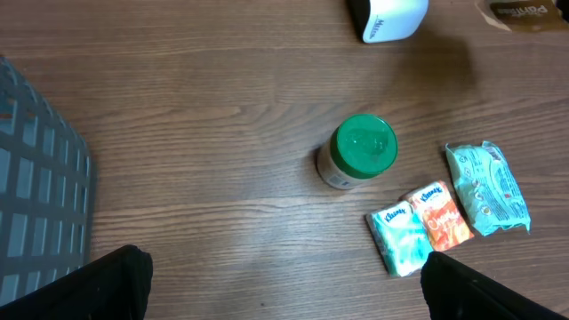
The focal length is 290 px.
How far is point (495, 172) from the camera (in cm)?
36.7
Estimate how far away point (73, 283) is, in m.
0.066
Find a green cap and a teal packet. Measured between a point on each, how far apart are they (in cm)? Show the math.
Green cap: pixel (364, 139), depth ≈ 29.2 cm
Teal packet: pixel (484, 182), depth ≈ 36.2 cm
Difference across the image ≈ 17.9 cm
Depth difference = 36.2 - 29.2 = 7.0 cm
Total distance = sqrt(difference across the image^2 + depth difference^2) = sqrt(17.9^2 + 7.0^2) = 19.2 cm
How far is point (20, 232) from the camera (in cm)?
18.8
